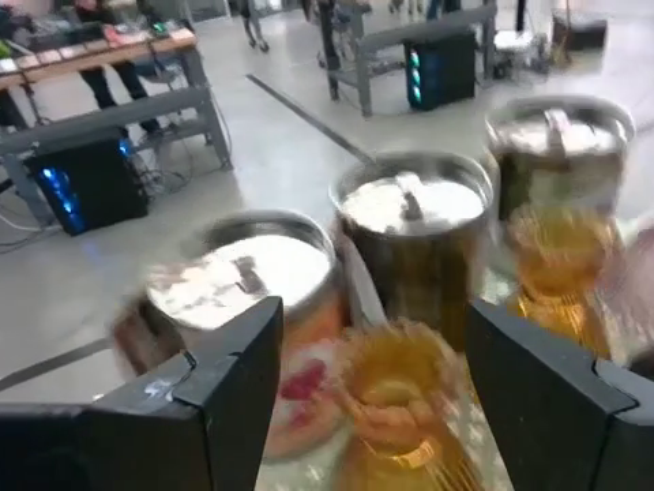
Q: Can you tell how far the spot at pixel [121, 38] is from the camera? Tell me briefly.
A: From the viewpoint of this photo, the spot at pixel [121, 38] is 2.8 m away.
Q: How far does the camera sit from the spot at pixel [64, 154]? Tell me briefly.
A: The spot at pixel [64, 154] is at a depth of 2.5 m.
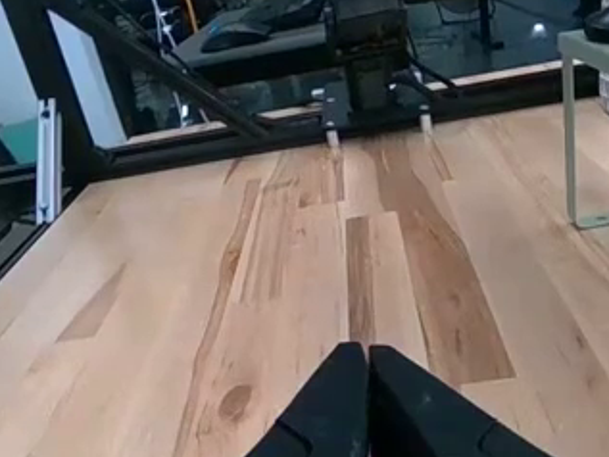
Q: Can you tell how far the spot at pixel [187, 258] is from the camera? Tell me briefly.
A: From the viewpoint of this photo, the spot at pixel [187, 258] is 0.5 m away.
Q: How far does the camera sit from the spot at pixel [106, 216]? Tell me briefly.
A: The spot at pixel [106, 216] is at a depth of 0.7 m.
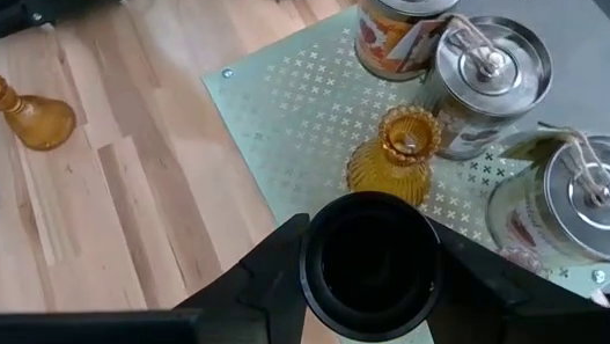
Q: Can you tell how far the spot at pixel [322, 341] is from the camera? Tell me briefly.
A: From the viewpoint of this photo, the spot at pixel [322, 341] is 0.4 m away.
Q: How far does the camera sit from the spot at pixel [191, 210]? Tell me briefly.
A: The spot at pixel [191, 210] is at a depth of 0.5 m.
